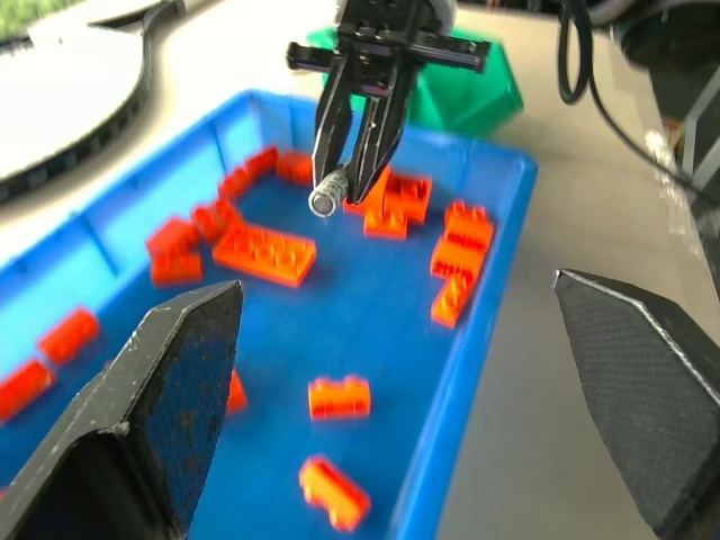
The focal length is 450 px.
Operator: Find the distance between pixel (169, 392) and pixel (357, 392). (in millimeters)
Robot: 165 millimeters
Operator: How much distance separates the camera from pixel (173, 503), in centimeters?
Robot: 6.5 centimeters
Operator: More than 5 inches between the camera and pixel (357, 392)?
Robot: yes
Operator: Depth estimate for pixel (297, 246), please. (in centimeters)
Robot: 28.9 centimeters
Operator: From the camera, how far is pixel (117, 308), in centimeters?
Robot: 26.3 centimeters
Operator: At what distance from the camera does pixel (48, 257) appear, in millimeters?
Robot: 226 millimeters
